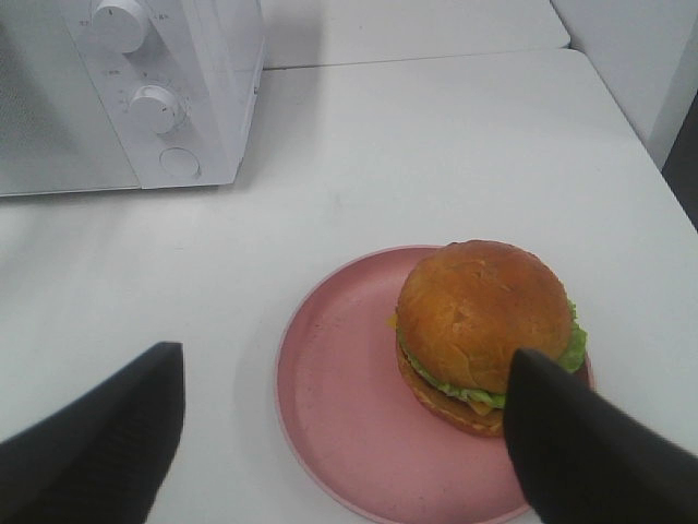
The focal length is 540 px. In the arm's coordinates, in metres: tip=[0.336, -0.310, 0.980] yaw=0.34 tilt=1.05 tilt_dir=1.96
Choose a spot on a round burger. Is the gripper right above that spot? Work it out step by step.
Round burger: pixel (485, 328)
Spot straight below the gripper: below the picture
Error right in the picture ≈ 0.068 m
Error up in the picture ≈ 0.102 m
Picture right, in the arm's axes = (cos(yaw), sin(yaw)) = (cos(0.34), sin(0.34)) = (0.943, 0.333)
Picture up, in the arm's axes = (-sin(yaw), cos(yaw)) = (-0.333, 0.943)
Move = error right * picture right + error up * picture up = 0.068 * (0.943, 0.333) + 0.102 * (-0.333, 0.943) = (0.030, 0.119) m
New position = tip + move = (0.336, -0.310) + (0.030, 0.119) = (0.366, -0.191) m
Length of the move = sqrt(0.030^2 + 0.119^2) = 0.123 m
Lined up (within 0.02 m)? 0.123 >= 0.02, so no
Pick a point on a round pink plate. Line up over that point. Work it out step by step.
Round pink plate: pixel (338, 405)
Spot straight below the gripper: below the picture
Error right in the picture ≈ -0.021 m
Error up in the picture ≈ 0.097 m
Picture right, in the arm's axes = (cos(yaw), sin(yaw)) = (cos(0.34), sin(0.34)) = (0.943, 0.333)
Picture up, in the arm's axes = (-sin(yaw), cos(yaw)) = (-0.333, 0.943)
Move = error right * picture right + error up * picture up = -0.021 * (0.943, 0.333) + 0.097 * (-0.333, 0.943) = (-0.052, 0.084) m
New position = tip + move = (0.336, -0.310) + (-0.052, 0.084) = (0.284, -0.226) m
Length of the move = sqrt((-0.052)^2 + 0.084^2) = 0.099 m
Already lined up (within 0.02 m)? 0.099 >= 0.02, so no
